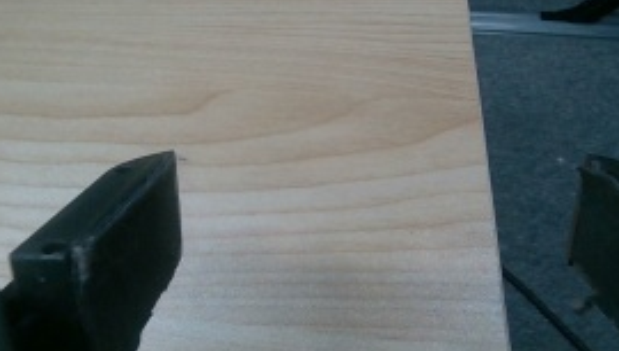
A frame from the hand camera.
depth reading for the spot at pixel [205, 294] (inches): 5
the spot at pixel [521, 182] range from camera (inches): 40
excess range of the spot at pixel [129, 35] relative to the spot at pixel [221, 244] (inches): 3
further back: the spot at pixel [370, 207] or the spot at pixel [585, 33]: spot at pixel [585, 33]
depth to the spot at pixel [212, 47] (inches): 8
